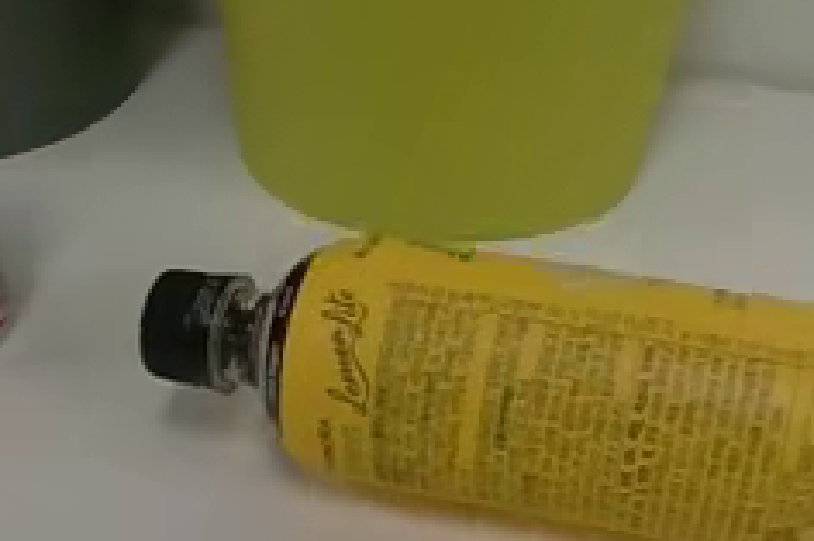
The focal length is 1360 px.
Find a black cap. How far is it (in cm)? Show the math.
Location: (181, 318)
Opposite edges: (183, 380), (203, 275)
Size in pixels = sqrt((203 - 183)**2 + (380 - 275)**2) = 107 px
Real size ~ 2.8 cm
Distance from the camera = focal length * real size / size in pixels = 1360 * 2.8 / 107 = 35.6 cm
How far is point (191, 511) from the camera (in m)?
0.354
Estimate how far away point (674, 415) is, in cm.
31.3
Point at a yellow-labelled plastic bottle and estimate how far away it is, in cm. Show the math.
Location: (684, 418)
Opposite edges: (532, 519), (572, 270)
Size in pixels = sqrt((572 - 532)**2 + (519 - 270)**2) = 252 px
Real size ~ 6.2 cm
Distance from the camera = focal length * real size / size in pixels = 1360 * 6.2 / 252 = 33.5 cm
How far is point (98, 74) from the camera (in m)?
0.525
